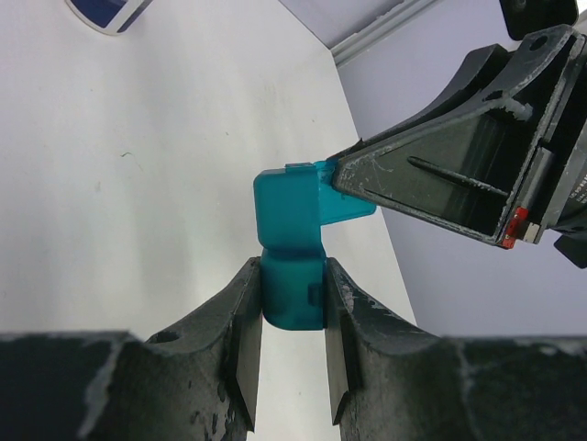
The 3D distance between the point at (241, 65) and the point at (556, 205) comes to 0.38 m.
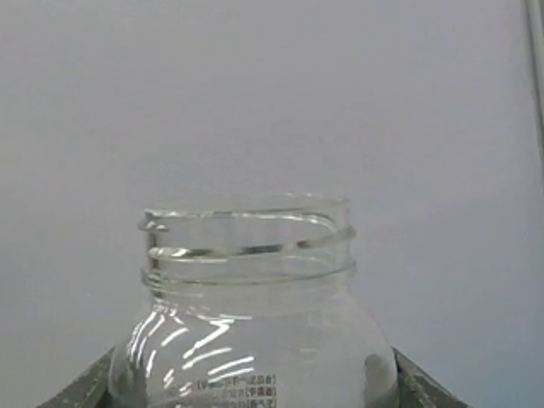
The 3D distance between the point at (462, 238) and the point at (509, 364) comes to 0.22 m.
